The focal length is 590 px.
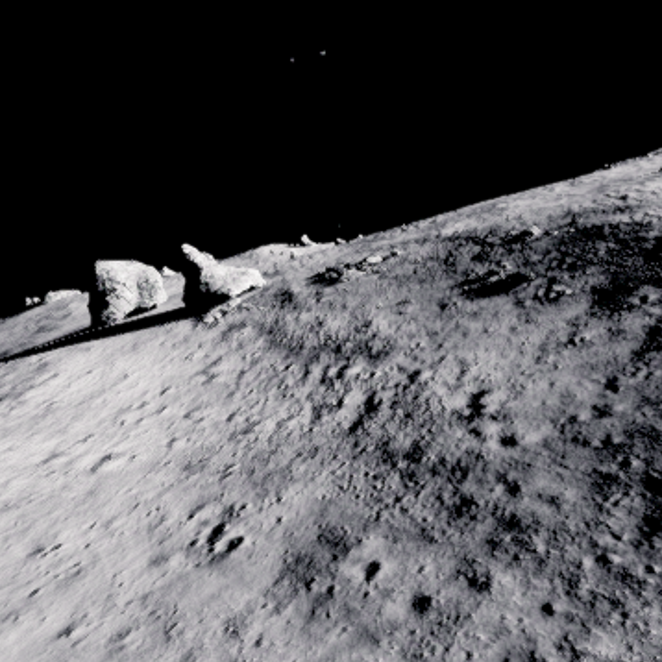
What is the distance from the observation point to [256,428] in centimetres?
2575

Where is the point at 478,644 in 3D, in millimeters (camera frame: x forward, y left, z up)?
(9767, -1999, -4387)

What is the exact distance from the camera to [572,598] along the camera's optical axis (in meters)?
10.3

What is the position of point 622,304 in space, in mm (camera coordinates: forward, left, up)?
(26464, -11796, 1358)

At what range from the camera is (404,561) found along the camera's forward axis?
42.4ft

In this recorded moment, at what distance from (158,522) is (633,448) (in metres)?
12.9

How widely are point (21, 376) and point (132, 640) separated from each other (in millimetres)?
34820

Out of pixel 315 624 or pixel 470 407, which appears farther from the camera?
pixel 470 407

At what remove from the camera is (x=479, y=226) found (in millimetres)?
49220

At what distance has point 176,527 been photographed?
17752mm

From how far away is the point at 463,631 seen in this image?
33.3 ft

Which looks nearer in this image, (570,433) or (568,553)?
(568,553)

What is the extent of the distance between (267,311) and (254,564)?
30.4 m

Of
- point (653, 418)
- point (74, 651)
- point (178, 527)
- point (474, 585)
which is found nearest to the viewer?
point (474, 585)

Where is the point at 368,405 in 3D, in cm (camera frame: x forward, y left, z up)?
(2496, -134, -282)

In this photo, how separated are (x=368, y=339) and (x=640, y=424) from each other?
18253mm

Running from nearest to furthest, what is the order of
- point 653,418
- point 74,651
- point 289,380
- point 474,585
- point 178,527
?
point 474,585 < point 74,651 < point 653,418 < point 178,527 < point 289,380

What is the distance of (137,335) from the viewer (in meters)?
46.5

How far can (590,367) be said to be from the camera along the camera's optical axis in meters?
21.4

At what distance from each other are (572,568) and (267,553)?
681 cm

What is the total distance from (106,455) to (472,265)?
2548cm

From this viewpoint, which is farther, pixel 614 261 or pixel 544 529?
pixel 614 261

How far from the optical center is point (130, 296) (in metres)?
56.0
